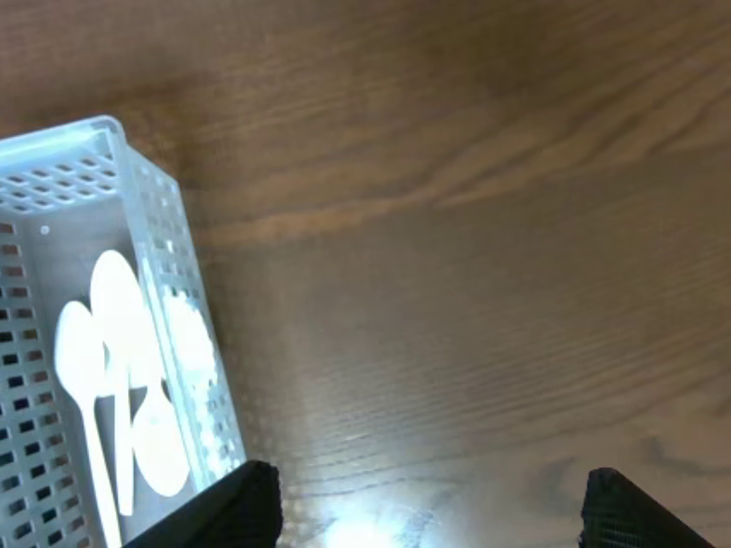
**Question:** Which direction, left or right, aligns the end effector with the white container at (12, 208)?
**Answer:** left

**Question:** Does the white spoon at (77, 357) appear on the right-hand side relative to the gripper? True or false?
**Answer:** false

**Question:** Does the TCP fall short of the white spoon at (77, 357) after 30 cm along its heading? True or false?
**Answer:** false

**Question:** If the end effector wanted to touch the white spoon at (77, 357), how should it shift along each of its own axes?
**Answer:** 0.223 m left, 0.103 m down, 0.230 m forward

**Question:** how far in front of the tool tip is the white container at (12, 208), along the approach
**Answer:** 0.256 m

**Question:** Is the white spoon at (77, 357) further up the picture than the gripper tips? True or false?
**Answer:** true

